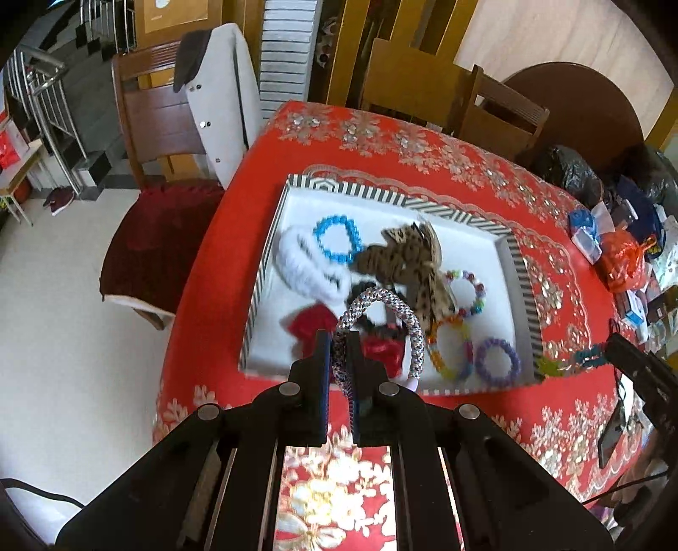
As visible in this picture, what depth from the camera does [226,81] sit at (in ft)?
1.683

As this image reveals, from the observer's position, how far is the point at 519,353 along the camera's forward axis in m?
0.262

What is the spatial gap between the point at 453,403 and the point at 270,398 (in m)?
0.234

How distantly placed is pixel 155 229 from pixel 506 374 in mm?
859

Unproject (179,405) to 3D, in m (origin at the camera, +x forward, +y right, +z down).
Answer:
(0.188, -0.144, 0.118)

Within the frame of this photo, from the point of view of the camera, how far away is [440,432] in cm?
6.2

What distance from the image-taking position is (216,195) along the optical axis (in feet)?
2.358

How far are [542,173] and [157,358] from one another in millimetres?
1681

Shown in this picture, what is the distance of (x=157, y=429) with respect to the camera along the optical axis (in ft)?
0.571

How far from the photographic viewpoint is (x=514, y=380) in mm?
245

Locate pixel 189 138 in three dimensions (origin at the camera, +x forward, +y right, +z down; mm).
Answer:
(626, -450, -425)

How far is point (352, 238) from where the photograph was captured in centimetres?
29.8

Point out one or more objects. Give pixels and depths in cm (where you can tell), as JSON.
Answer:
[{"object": "striped tray", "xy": [368, 193], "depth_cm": 30.9}, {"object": "grey coat", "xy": [220, 114], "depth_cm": 58.4}, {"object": "silver woven bracelet", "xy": [393, 305]}]

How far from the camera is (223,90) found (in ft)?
1.743

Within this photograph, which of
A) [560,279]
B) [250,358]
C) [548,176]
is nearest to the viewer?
[250,358]

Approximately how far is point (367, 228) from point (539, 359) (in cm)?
27.4

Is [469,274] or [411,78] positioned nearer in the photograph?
[469,274]

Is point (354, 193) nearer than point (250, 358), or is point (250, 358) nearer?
point (250, 358)
